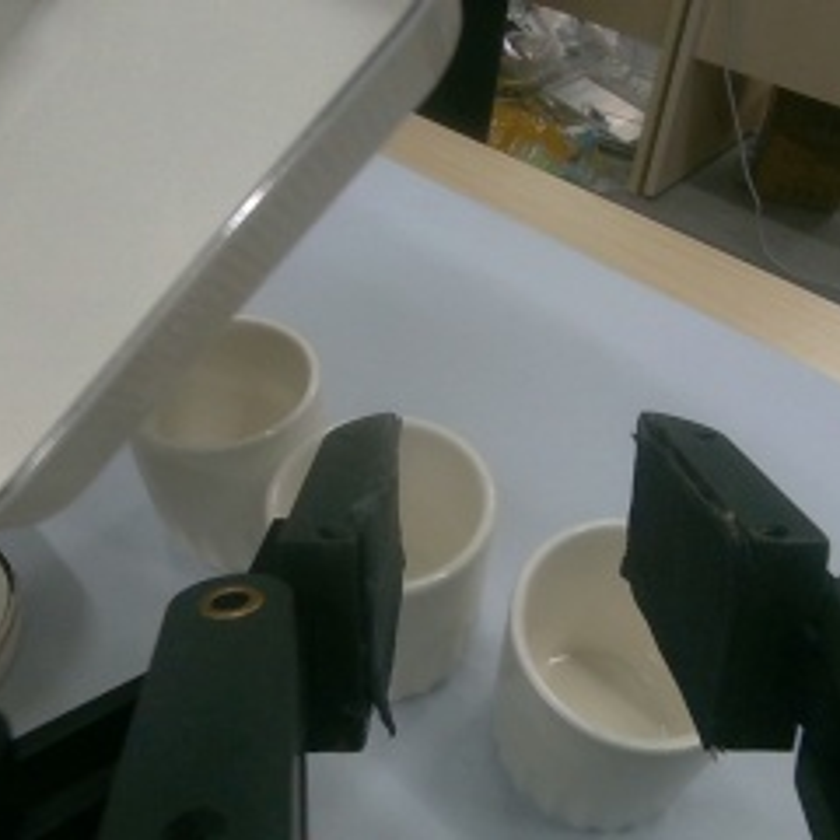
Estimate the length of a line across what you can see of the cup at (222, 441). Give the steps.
Actual size ≈ 7.9 cm
Opposite edges: (173, 537), (283, 326)
Apparent size = √((283 − 173)² + (537 − 326)²) = 238 px
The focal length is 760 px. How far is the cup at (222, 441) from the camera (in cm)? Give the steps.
Distance = focal length × actual size / apparent size = 760 × 7.9 / 238 = 25.2 cm
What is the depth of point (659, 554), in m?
0.091
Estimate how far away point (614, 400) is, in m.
0.337
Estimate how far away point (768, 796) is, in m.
0.224
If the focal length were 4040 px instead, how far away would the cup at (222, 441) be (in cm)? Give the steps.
Distance = focal length × actual size / apparent size = 4040 × 7.9 / 238 = 134.1 cm
